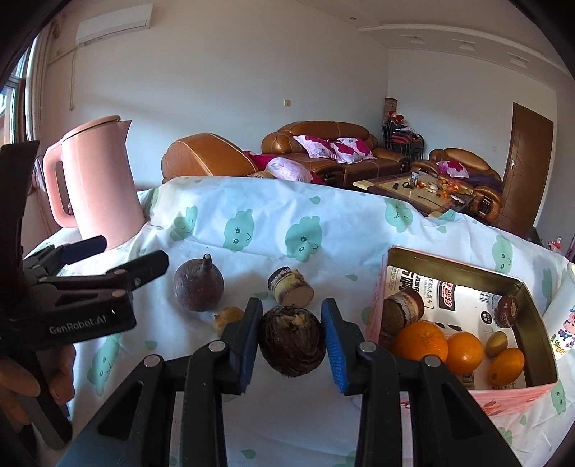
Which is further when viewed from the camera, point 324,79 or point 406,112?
point 406,112

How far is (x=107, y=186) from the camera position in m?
0.251

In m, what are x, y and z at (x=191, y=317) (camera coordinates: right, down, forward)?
(-0.094, 0.066, 0.187)

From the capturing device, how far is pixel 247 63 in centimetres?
182.2

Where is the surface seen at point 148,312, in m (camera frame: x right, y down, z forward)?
(-0.144, 0.066, 0.184)

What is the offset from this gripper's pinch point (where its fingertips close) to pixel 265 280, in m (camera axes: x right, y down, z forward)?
(-0.027, -0.002, 0.102)

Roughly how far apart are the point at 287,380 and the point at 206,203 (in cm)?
26.7

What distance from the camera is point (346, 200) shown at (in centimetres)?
26.9

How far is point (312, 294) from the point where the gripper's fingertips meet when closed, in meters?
0.071

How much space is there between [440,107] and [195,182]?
14.592ft

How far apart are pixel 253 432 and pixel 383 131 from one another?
14.629 ft

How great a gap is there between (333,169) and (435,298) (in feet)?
6.646

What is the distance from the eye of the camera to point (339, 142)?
2.585 meters

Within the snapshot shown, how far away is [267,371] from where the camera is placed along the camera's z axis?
148 mm

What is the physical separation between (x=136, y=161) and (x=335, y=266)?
2.275 m

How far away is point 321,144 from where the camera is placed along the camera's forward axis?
2.207 m

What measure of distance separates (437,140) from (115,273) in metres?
4.511

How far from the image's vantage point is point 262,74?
1.994m

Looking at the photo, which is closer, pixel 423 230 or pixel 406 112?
pixel 423 230

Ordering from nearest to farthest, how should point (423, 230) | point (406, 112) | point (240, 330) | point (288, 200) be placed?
point (240, 330), point (423, 230), point (288, 200), point (406, 112)

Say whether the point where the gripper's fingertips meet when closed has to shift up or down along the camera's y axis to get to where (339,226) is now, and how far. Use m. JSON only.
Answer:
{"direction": "up", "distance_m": 0.062}

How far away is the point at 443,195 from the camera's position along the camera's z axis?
149.7 cm

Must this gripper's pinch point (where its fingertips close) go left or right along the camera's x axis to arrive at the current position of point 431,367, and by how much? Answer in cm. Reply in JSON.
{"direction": "right", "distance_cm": 5.0}

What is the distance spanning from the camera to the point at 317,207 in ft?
0.892

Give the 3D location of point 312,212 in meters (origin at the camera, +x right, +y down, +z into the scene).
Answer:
(0.028, -0.043, 0.271)

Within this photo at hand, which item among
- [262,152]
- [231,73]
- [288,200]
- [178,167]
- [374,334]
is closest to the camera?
[374,334]
